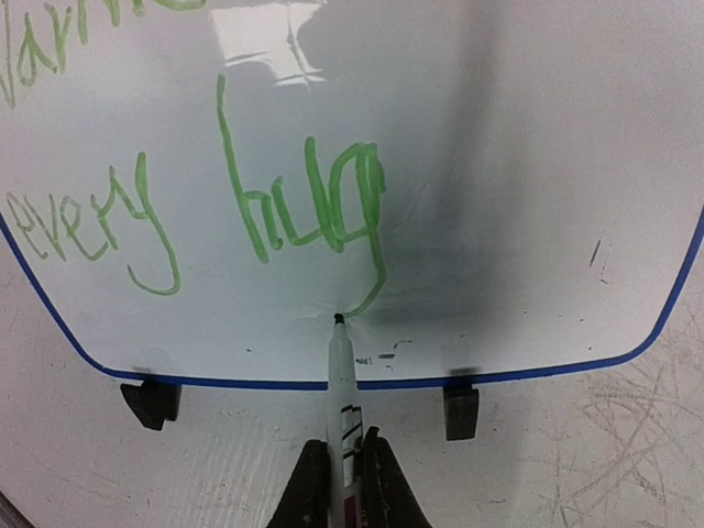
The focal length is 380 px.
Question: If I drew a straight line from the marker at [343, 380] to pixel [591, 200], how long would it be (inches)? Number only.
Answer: 3.8

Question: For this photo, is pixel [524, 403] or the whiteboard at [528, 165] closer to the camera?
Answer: whiteboard at [528, 165]

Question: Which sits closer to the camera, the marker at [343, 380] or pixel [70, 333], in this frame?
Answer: marker at [343, 380]

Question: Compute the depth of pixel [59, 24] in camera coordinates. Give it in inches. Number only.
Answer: 3.1

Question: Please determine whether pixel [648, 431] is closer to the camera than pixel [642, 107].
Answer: Nope

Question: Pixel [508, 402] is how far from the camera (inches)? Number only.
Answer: 6.6

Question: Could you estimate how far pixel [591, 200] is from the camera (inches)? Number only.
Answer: 4.0

